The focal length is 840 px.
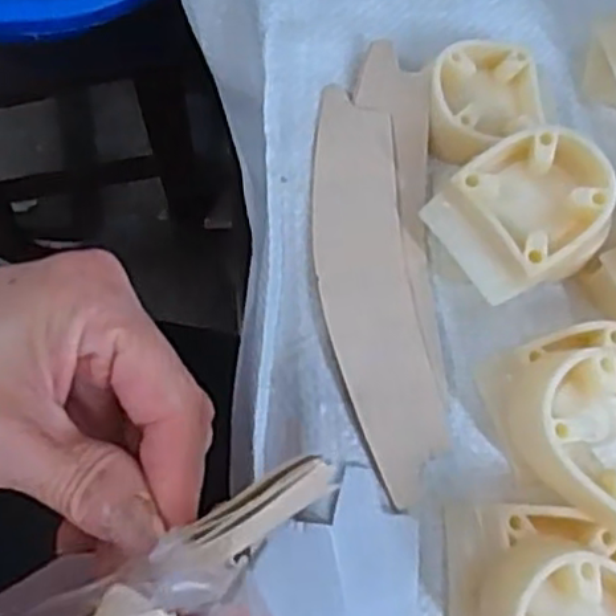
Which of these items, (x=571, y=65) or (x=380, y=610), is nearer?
(x=380, y=610)

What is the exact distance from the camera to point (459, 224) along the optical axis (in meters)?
0.31

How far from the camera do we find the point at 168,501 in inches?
8.43

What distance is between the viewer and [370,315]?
311mm

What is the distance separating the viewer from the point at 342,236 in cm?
31.8

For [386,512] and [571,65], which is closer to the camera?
[386,512]

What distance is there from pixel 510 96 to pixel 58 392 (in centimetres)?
22.3

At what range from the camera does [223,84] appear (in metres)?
0.37

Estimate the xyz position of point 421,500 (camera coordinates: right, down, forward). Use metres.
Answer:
(0.039, 0.065, 0.308)

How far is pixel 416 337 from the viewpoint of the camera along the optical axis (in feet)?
1.02

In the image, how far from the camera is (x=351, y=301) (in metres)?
0.31

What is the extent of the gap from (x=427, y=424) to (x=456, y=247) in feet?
0.21

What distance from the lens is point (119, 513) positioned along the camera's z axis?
0.690ft

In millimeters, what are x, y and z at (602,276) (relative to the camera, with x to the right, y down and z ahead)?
(112, -14, 332)

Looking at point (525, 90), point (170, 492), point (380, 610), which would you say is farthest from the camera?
point (525, 90)

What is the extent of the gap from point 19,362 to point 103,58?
0.44 metres

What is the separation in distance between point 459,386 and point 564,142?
9.7cm

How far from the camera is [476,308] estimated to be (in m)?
0.33

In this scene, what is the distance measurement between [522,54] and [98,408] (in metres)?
0.22

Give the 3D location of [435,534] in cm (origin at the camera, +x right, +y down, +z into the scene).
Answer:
(4.3, 7.6, 30.8)

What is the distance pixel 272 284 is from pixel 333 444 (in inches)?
2.52

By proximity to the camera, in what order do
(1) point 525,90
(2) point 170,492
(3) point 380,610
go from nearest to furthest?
(2) point 170,492 < (3) point 380,610 < (1) point 525,90
